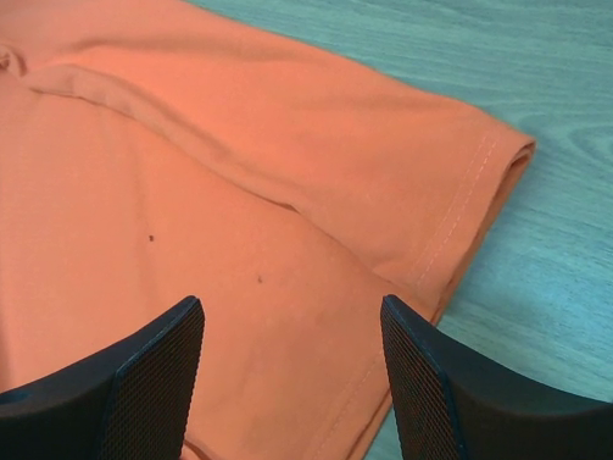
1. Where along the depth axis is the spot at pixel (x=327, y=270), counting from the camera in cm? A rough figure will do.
25 cm.
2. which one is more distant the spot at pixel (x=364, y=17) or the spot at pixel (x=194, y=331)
The spot at pixel (x=364, y=17).
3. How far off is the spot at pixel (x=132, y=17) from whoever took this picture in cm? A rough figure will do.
32 cm.
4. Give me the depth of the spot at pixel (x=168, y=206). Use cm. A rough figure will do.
29 cm.
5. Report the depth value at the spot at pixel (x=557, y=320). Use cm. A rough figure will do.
21 cm.
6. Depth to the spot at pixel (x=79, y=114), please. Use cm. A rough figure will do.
33 cm.
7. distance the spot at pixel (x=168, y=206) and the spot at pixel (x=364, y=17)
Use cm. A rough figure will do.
16 cm.
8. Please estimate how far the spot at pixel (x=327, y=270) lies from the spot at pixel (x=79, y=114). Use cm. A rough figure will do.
21 cm.
